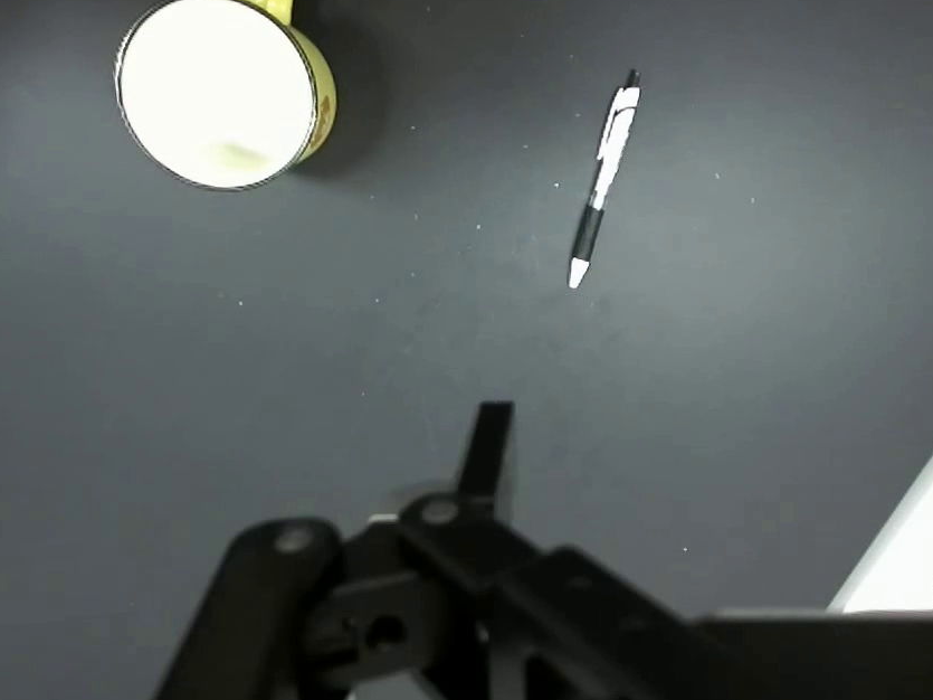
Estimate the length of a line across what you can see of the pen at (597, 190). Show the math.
True size ~ 14.2 cm
Edge pixels: (569, 286), (634, 71)
Apparent size = sqrt((634 - 569)**2 + (286 - 71)**2) = 225 px
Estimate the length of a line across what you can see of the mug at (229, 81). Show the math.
True size ~ 10.0 cm
Edge pixels: (136, 142), (302, 35)
Apparent size = sqrt((302 - 136)**2 + (142 - 35)**2) = 197 px
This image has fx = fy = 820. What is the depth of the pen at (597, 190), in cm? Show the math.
Depth = focal length * true size / apparent size = 820 * 14.2 / 225 = 51.8 cm
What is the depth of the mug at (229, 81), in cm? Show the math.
Depth = focal length * true size / apparent size = 820 * 10.0 / 197 = 41.6 cm
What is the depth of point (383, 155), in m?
0.509
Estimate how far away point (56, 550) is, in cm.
56.4
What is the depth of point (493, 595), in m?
0.093
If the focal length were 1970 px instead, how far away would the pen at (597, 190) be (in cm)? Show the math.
Depth = focal length * true size / apparent size = 1970 * 14.2 / 225 = 124.3 cm
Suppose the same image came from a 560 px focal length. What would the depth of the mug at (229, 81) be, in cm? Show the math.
Depth = focal length * true size / apparent size = 560 * 10.0 / 197 = 28.4 cm
